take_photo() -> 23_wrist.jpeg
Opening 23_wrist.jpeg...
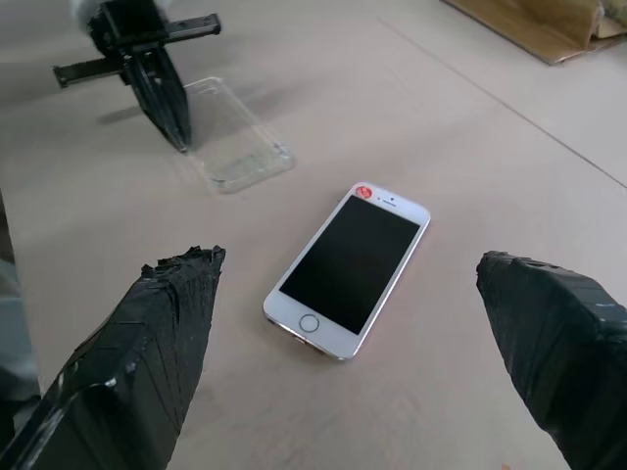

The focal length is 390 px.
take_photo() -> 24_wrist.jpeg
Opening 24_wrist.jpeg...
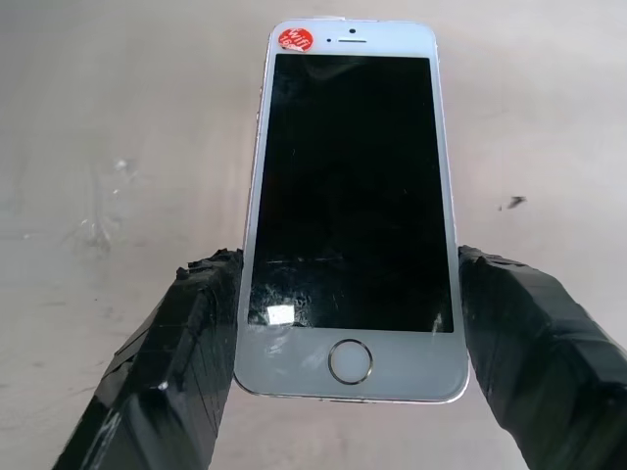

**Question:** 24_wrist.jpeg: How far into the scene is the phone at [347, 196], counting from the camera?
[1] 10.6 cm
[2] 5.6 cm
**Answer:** [1]

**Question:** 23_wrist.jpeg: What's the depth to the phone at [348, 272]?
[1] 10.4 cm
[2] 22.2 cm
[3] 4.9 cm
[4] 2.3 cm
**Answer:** [2]

